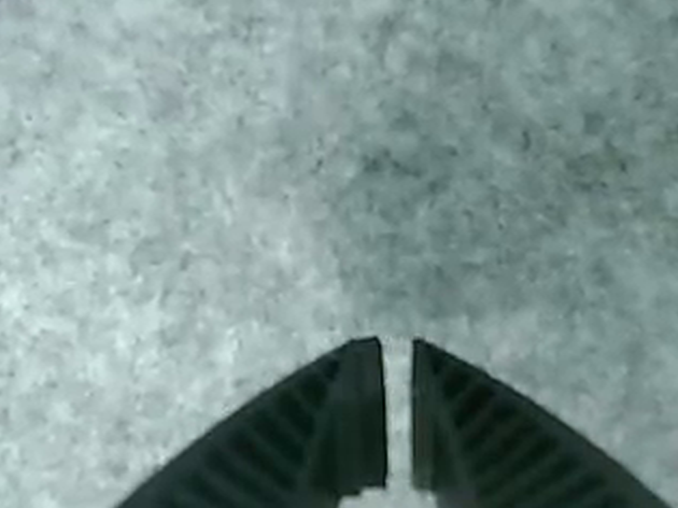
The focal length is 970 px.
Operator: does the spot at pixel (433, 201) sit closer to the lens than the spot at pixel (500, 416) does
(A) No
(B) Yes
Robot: A
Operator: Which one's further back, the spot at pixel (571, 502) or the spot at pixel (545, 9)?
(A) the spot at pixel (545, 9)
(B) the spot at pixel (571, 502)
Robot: A
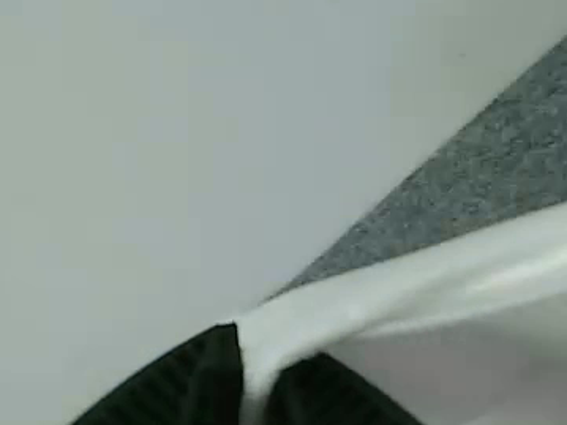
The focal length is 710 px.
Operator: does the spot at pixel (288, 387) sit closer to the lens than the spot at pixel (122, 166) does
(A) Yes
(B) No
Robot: A
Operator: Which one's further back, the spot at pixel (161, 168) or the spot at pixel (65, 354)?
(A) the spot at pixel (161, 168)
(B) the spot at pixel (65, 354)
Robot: B
